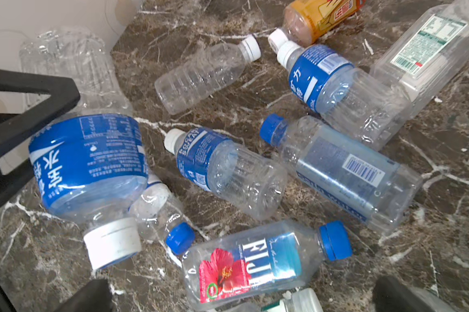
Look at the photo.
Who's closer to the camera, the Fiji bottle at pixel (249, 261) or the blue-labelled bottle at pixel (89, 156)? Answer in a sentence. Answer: The blue-labelled bottle is nearer.
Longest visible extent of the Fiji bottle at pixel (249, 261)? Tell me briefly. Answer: Probably 159 mm.
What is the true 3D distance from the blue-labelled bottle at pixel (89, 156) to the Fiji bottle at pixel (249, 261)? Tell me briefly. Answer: Best guess: 162 mm.
